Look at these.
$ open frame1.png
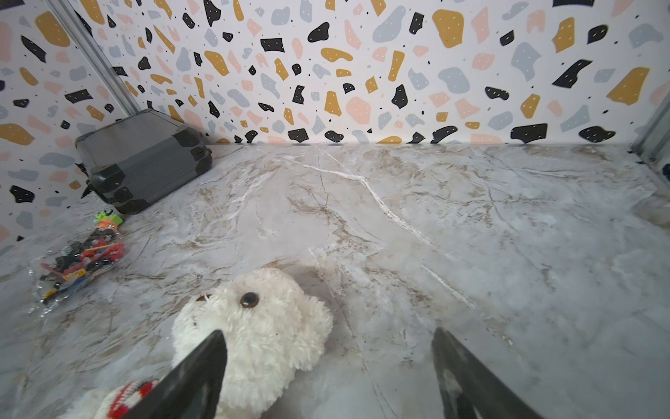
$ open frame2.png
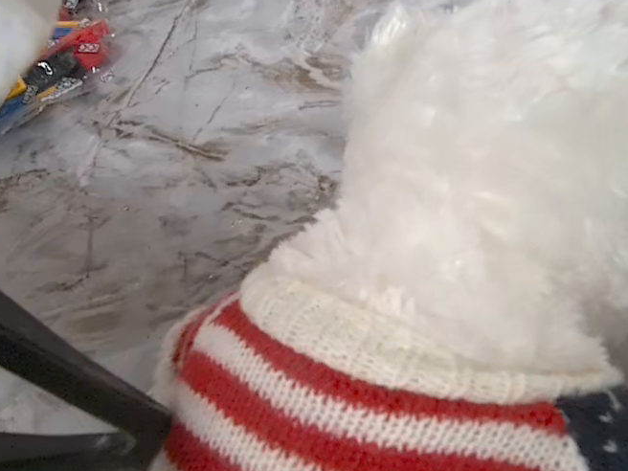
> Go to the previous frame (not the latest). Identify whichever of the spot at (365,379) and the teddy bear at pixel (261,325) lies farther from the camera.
The spot at (365,379)
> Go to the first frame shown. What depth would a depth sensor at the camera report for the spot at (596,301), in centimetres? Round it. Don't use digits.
Twenty-four centimetres
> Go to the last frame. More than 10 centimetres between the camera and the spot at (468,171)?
Yes
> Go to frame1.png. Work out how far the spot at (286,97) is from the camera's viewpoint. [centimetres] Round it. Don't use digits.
Fifty-seven centimetres
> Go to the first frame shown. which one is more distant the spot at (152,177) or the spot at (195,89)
The spot at (195,89)
